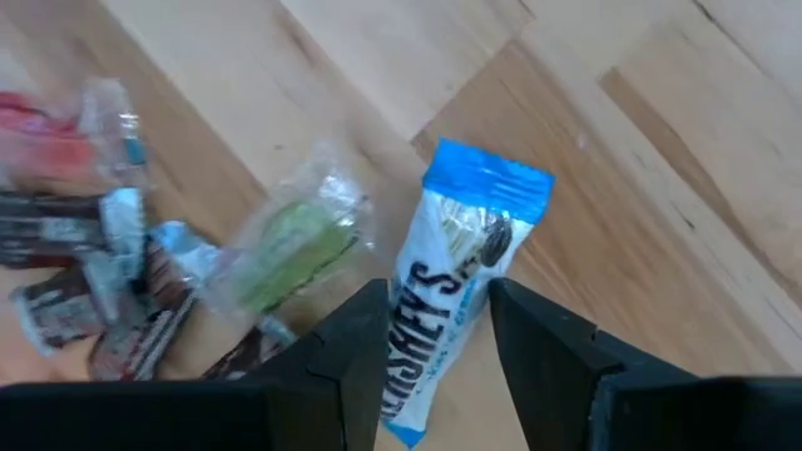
Prompt: What move in the gripper's own frame would carry the fingertips to the brown chocolate bar at (57, 302)?
a) right 5 in, down 1 in, forward 1 in
b) left 5 in, down 1 in, forward 1 in
Response: b

